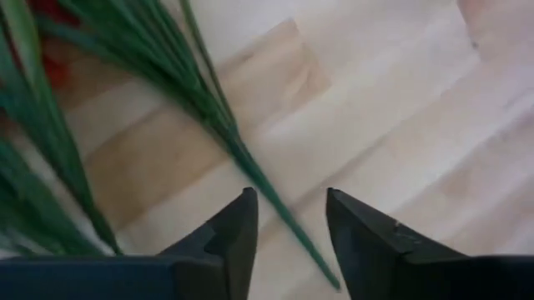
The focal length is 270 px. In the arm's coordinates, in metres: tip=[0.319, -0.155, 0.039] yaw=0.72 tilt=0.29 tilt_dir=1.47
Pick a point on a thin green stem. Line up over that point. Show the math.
Thin green stem: at (279, 206)
Where the gripper would land: (270, 174)
Gap right in the picture ≈ 0.007 m
Gap up in the picture ≈ -0.019 m
Picture right, in the arm's axes = (cos(yaw), sin(yaw)) = (cos(0.72), sin(0.72)) = (0.752, 0.659)
Picture up, in the arm's axes = (-sin(yaw), cos(yaw)) = (-0.659, 0.752)
Move = gap right · picture right + gap up · picture up = 0.007 · (0.752, 0.659) + (-0.019) · (-0.659, 0.752) = (0.018, -0.010) m
New position = tip + move = (0.319, -0.155) + (0.018, -0.010) = (0.337, -0.165) m
Length of the move = √(0.018² + (-0.010)²) = 0.021 m
Lined up to begin with (within 0.02 m)? 0.021 ≥ 0.02, so no
